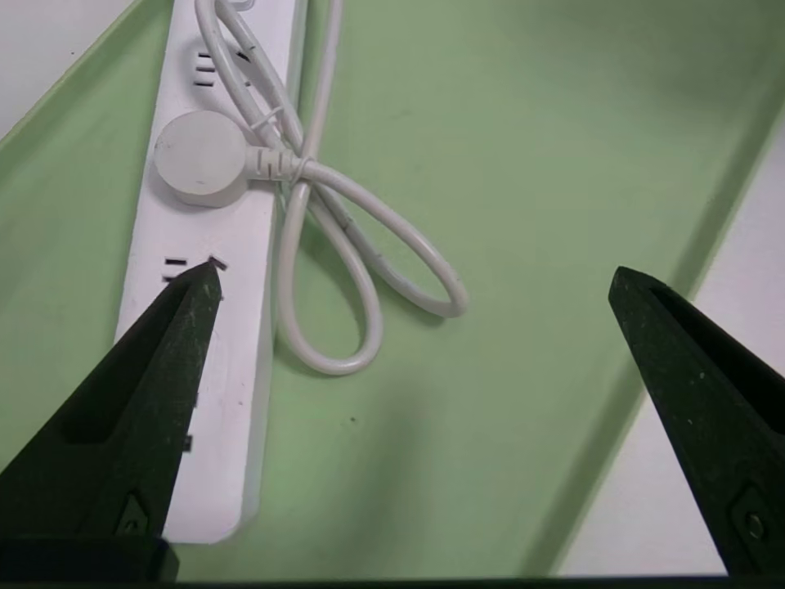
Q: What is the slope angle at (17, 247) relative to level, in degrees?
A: 0
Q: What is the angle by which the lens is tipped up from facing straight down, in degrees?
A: 15
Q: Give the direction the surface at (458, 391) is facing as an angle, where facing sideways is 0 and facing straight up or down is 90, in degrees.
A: 90
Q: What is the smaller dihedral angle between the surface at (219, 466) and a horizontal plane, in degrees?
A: 1
